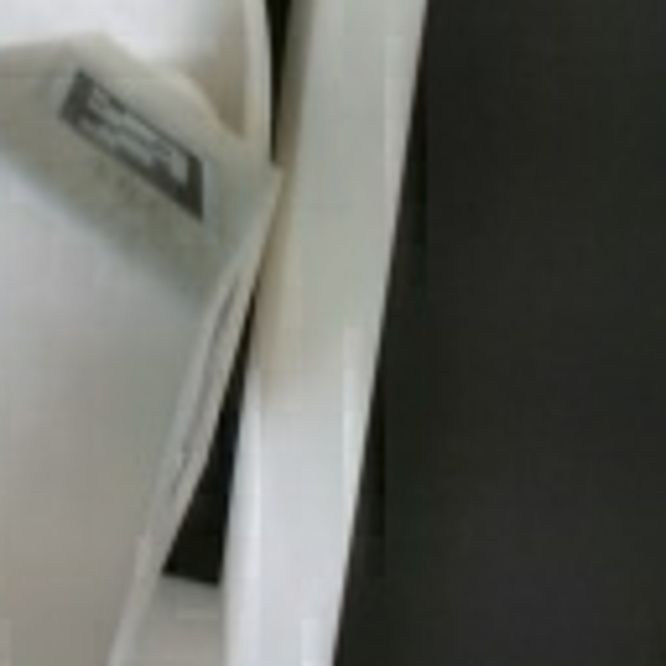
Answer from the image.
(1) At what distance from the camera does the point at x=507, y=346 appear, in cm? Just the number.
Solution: 20.0
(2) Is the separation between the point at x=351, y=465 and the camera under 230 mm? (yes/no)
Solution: Yes.
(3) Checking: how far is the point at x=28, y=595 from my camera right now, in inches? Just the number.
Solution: 3.6
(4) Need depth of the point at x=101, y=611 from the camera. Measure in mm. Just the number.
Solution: 94
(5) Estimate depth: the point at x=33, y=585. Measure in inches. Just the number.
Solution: 3.6
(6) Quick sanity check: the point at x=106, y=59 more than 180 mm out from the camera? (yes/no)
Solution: No.
